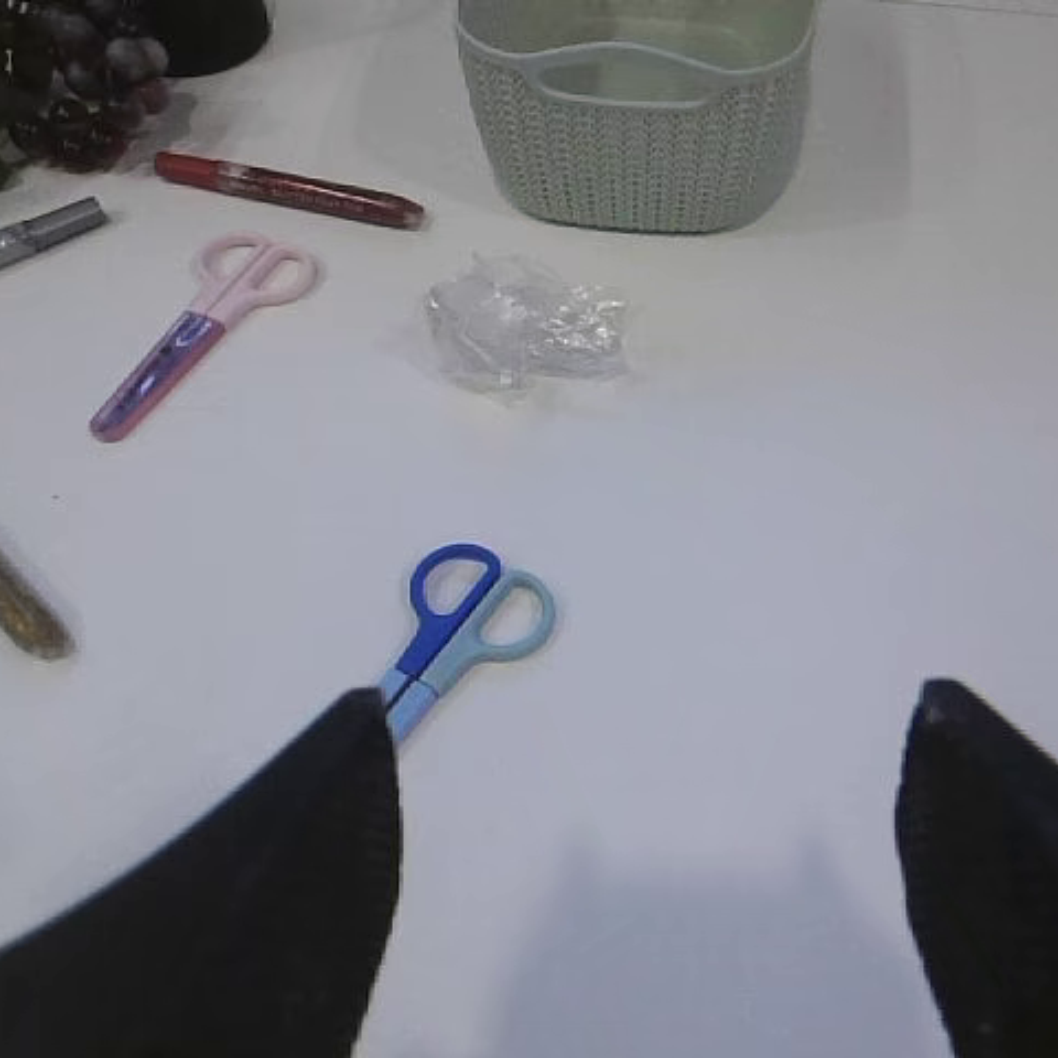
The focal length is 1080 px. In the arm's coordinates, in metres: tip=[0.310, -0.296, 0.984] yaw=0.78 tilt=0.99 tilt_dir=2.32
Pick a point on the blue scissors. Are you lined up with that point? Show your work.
Blue scissors: pixel (466, 618)
Going straight down, the gripper lands at: (599, 991)
Offset right in the picture ≈ -0.047 m
Offset up in the picture ≈ 0.119 m
Picture right, in the arm's axes = (cos(yaw), sin(yaw)) = (cos(0.78), sin(0.78)) = (0.711, 0.703)
Picture up, in the arm's axes = (-sin(yaw), cos(yaw)) = (-0.703, 0.711)
Move = offset right × picture right + offset up × picture up = -0.047 × (0.711, 0.703) + 0.119 × (-0.703, 0.711) = (-0.117, 0.052) m
Target = tip + move = (0.310, -0.296) + (-0.117, 0.052) = (0.193, -0.244) m
Distance to move = √((-0.117)² + 0.052²) = 0.128 m
Lined up (within 0.02 m)? 0.128 ≥ 0.02, so no
